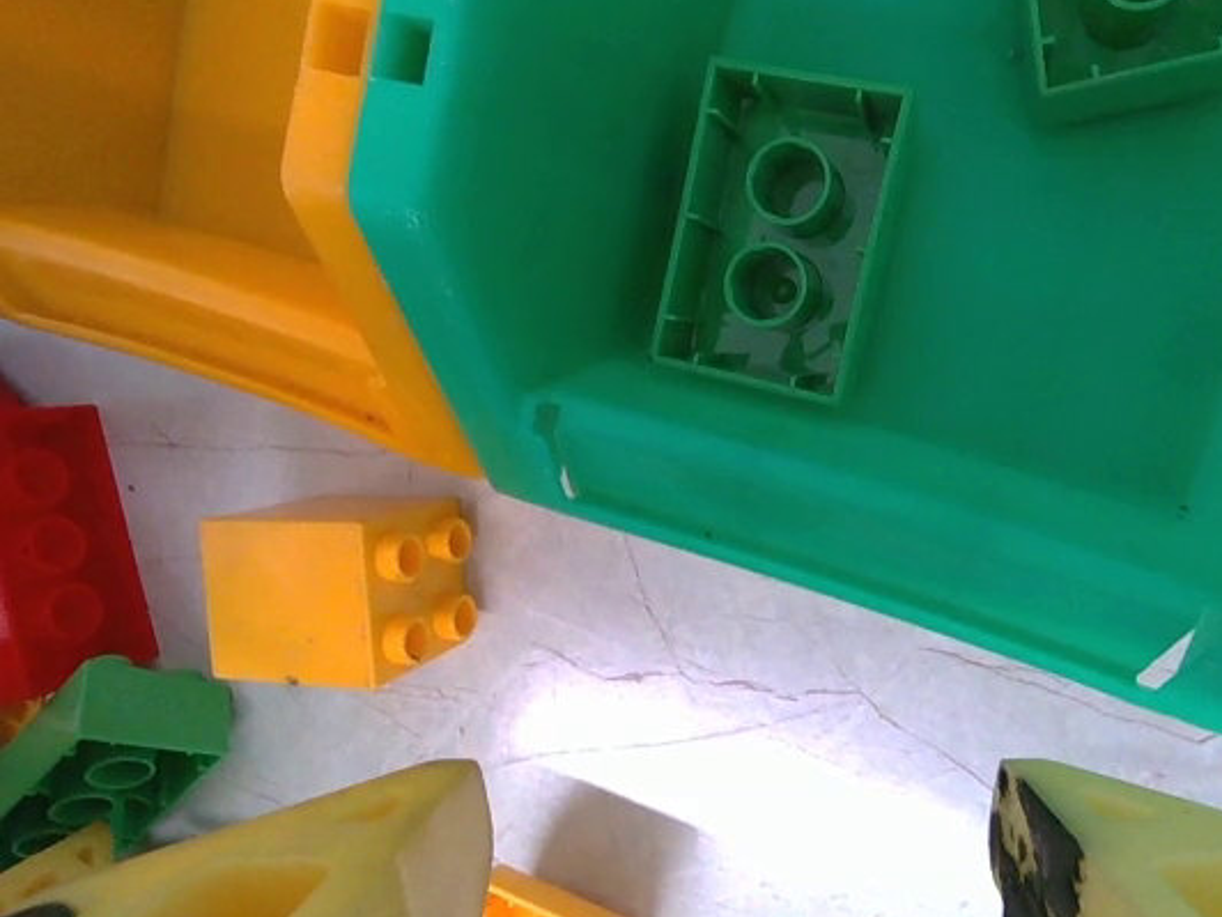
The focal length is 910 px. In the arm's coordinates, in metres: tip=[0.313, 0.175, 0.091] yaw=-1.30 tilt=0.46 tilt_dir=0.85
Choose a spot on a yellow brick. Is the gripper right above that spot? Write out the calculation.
Yellow brick: at (329, 591)
Where the gripper would land: (848, 624)
Gap right in the picture ≈ -0.091 m
Gap up in the picture ≈ 0.008 m
Picture right, in the arm's axes = (cos(yaw), sin(yaw)) = (cos(-1.30), sin(-1.30)) = (0.267, -0.964)
Picture up, in the arm's axes = (-sin(yaw), cos(yaw)) = (0.964, 0.267)
Move = gap right × picture right + gap up × picture up = -0.091 × (0.267, -0.964) + 0.008 × (0.964, 0.267) = (-0.017, 0.090) m
Goal = tip + move = (0.313, 0.175) + (-0.017, 0.090) = (0.296, 0.265) m
Length of the move = √((-0.017)² + 0.090²) = 0.092 m
Lined up (within 0.02 m)? 0.092 ≥ 0.02, so no
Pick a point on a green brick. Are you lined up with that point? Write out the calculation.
Green brick: at (125, 741)
Where the gripper would land: (848, 624)
Gap right in the picture ≈ -0.149 m
Gap up in the picture ≈ -0.027 m
Picture right, in the arm's axes = (cos(yaw), sin(yaw)) = (cos(-1.30), sin(-1.30)) = (0.267, -0.964)
Picture up, in the arm's axes = (-sin(yaw), cos(yaw)) = (0.964, 0.267)
Move = gap right × picture right + gap up × picture up = -0.149 × (0.267, -0.964) + (-0.027) × (0.964, 0.267) = (-0.066, 0.136) m
Goal = tip + move = (0.313, 0.175) + (-0.066, 0.136) = (0.247, 0.311) m
Length of the move = √((-0.066)² + 0.136²) = 0.151 m
Lined up (within 0.02 m)? 0.151 ≥ 0.02, so no
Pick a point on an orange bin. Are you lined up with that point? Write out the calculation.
Orange bin: at (187, 51)
Where the gripper would land: (848, 624)
Gap right in the picture ≈ -0.141 m
Gap up in the picture ≈ 0.119 m
Picture right, in the arm's axes = (cos(yaw), sin(yaw)) = (cos(-1.30), sin(-1.30)) = (0.267, -0.964)
Picture up, in the arm's axes = (-sin(yaw), cos(yaw)) = (0.964, 0.267)
Move = gap right × picture right + gap up × picture up = -0.141 × (0.267, -0.964) + 0.119 × (0.964, 0.267) = (0.077, 0.168) m
Goal = tip + move = (0.313, 0.175) + (0.077, 0.168) = (0.390, 0.343) m
Length of the move = √(0.077² + 0.168²) = 0.185 m
Lined up (within 0.02 m)? 0.185 ≥ 0.02, so no
